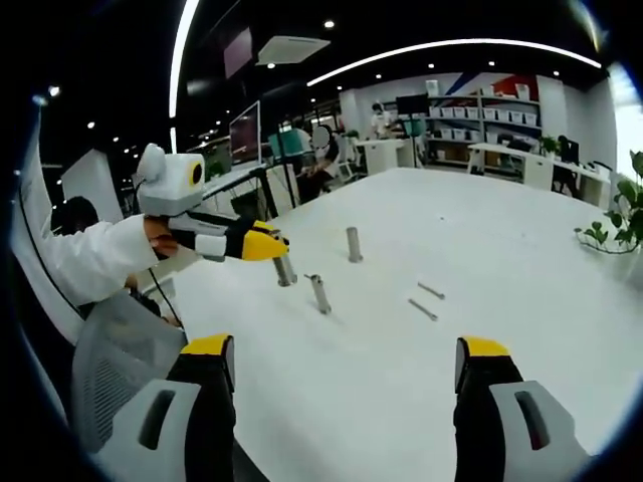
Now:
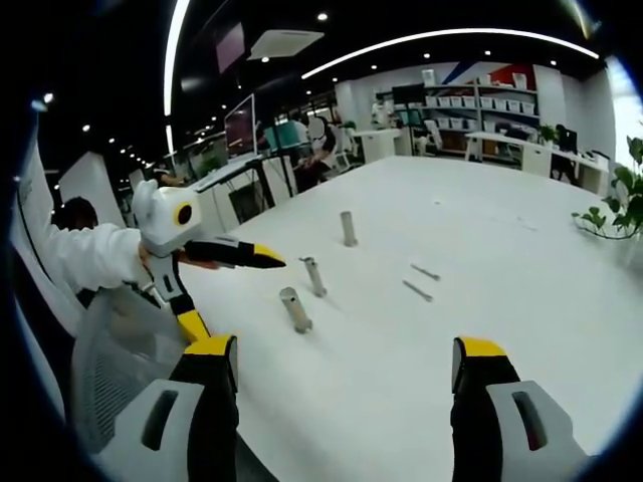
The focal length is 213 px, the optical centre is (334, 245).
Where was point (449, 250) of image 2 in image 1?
[454, 268]
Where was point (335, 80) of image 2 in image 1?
[339, 89]
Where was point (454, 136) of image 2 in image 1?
[457, 147]
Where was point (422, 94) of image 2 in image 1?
[426, 105]
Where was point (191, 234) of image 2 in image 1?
moved
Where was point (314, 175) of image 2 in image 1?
[317, 184]
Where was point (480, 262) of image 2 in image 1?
[484, 280]
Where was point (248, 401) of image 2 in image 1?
[252, 416]
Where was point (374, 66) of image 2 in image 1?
[378, 76]
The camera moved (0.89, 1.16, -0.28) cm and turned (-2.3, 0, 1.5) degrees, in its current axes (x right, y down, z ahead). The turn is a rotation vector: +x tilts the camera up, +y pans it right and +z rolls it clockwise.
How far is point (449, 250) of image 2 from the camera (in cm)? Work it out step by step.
Same point in image 1: (454, 268)
Lens distortion: too large to triangulate
Depth by eye ≈ 32.6 cm
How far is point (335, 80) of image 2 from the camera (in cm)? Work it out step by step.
Same point in image 1: (339, 89)
Lens distortion: too large to triangulate
Depth by eye ≈ 471.8 cm
